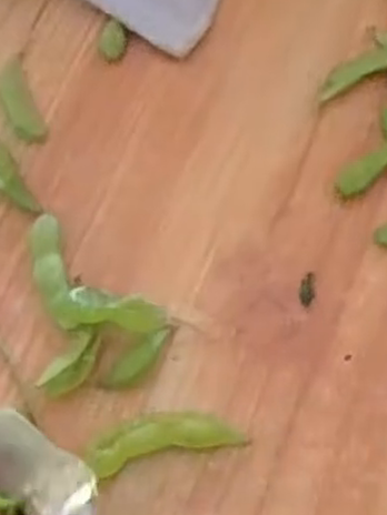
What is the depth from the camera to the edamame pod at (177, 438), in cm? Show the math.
Edges: (85, 459), (229, 423)
Physical size across the line of sight: about 5.3 cm
Size in the image = sqrt((229 - 85)^2 + (459 - 423)^2) = 148 px
Focal length: about 810 px
Distance = focal length * physical size / size in the image = 810 * 5.3 / 148 = 29.0 cm
